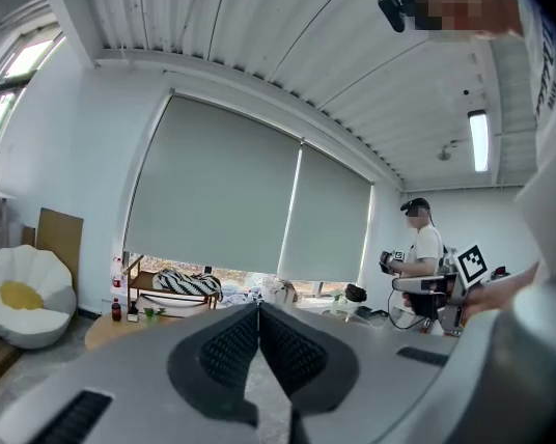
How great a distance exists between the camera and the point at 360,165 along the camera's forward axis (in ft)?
7.662

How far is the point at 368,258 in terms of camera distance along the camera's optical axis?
263.6 cm

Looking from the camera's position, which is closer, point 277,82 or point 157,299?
point 157,299

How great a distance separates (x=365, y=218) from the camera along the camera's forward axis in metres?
2.678

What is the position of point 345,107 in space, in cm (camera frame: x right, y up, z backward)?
(87.1, 141.6, -165.1)

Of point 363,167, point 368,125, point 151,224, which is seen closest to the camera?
point 151,224

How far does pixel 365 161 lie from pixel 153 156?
293.2 cm

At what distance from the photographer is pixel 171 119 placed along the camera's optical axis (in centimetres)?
127.8

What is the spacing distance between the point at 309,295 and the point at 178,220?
2103mm

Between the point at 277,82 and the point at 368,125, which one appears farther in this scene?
the point at 368,125

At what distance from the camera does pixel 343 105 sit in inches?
63.90

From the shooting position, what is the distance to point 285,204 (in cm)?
191.9

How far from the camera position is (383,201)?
104.80 inches

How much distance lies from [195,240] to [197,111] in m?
1.434

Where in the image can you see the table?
(113, 335)

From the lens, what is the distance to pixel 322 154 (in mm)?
2177

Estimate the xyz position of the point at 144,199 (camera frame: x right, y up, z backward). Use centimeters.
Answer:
(-129.3, 23.1, -120.6)

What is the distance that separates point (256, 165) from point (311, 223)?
103.7 centimetres
